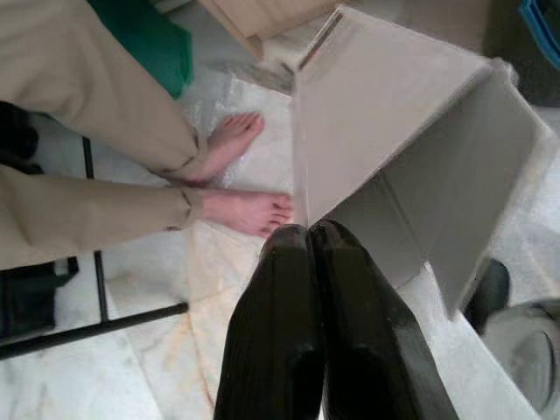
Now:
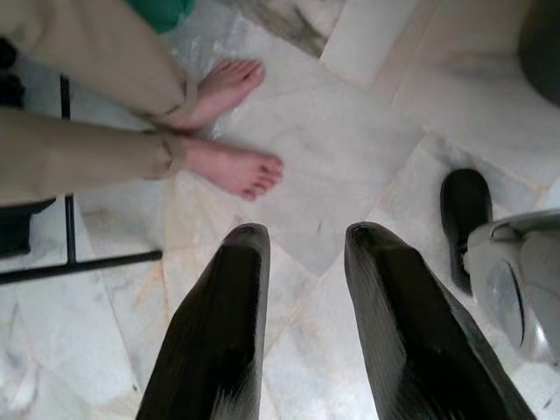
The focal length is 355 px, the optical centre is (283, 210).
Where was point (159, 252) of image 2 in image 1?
[185, 304]
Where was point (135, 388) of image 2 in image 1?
out of view
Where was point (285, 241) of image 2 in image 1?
hidden
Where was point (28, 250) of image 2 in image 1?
[54, 325]
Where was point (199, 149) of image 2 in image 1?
[214, 196]
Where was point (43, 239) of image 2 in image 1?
[68, 312]
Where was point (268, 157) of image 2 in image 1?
[278, 194]
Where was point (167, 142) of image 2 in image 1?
[185, 193]
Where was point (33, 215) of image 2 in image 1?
[58, 289]
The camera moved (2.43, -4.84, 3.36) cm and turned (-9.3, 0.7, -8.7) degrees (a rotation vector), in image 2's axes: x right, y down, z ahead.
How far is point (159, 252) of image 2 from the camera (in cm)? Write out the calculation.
Same point in image 1: (185, 304)
Lens distortion: small
With the camera's turn undone = (185, 304) rotated by (9.3, -0.7, 8.7) degrees = (174, 229)
Parallax in y = 229 - 252 = -23 px
Pixels from centre = 229 - 210 = 19 px
Depth = (focal length · move down - pixels from centre · move ahead) / parallax = (355 · (-4.84) - 19 · 3.36) / (-23) = (-1718.2 - 63.84) / (-23) = -1782.04 / (-23) = 77.5 cm
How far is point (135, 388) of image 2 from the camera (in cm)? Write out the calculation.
Same point in image 1: out of view, so can't triangulate
Depth by eye ≈ 82.3 cm
